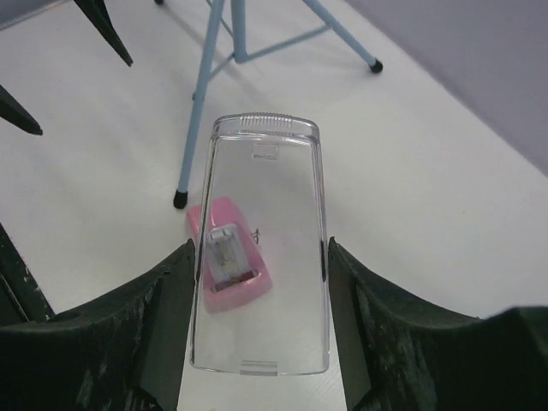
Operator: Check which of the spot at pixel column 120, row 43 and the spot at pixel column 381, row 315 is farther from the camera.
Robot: the spot at pixel column 120, row 43
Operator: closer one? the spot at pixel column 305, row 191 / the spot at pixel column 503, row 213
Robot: the spot at pixel column 305, row 191
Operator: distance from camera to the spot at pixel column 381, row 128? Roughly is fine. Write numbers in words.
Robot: five hundred sixty-two millimetres
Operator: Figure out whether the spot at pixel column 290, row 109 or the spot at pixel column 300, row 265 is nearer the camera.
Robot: the spot at pixel column 300, row 265
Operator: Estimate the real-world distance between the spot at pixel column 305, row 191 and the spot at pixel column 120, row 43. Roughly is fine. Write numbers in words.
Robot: one hundred eighty-five millimetres
